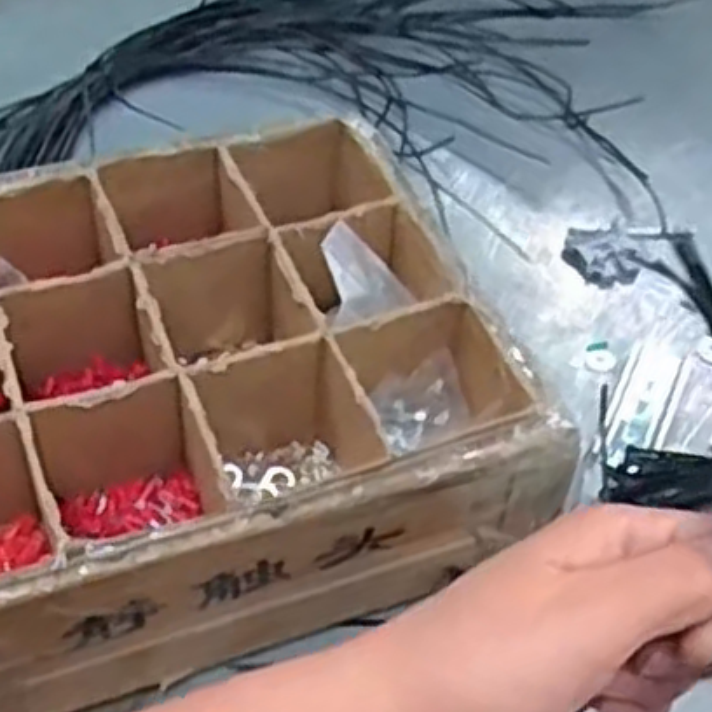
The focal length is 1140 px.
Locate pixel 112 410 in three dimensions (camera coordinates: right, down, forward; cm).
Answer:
(-11.7, 2.7, 54.3)

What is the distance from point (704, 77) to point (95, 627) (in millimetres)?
652

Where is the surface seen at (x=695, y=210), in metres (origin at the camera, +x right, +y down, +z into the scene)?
(0.234, -0.100, 0.801)

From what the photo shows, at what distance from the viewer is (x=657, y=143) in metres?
0.845

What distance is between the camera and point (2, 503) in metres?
0.549

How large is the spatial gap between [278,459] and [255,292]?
0.331 feet

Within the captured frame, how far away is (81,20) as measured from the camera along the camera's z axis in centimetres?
94.2

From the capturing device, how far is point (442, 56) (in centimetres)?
91.7

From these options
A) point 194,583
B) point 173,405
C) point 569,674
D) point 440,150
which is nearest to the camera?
point 569,674

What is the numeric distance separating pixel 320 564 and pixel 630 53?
569mm

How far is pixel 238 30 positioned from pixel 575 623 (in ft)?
2.389

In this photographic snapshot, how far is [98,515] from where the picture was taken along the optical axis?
1.828 feet

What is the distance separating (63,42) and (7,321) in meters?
0.429

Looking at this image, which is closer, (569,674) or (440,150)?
(569,674)

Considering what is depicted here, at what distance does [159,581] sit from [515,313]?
339mm

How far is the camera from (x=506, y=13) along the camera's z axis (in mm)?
968

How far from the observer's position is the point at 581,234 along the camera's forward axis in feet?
2.549

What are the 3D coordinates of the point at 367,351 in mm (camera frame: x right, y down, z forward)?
(6, -2, 594)

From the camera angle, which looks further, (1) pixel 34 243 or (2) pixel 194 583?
(1) pixel 34 243

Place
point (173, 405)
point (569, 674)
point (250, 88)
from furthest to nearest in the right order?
point (250, 88) → point (173, 405) → point (569, 674)

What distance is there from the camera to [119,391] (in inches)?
21.10

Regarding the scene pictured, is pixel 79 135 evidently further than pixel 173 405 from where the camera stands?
Yes

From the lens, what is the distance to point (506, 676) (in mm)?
286
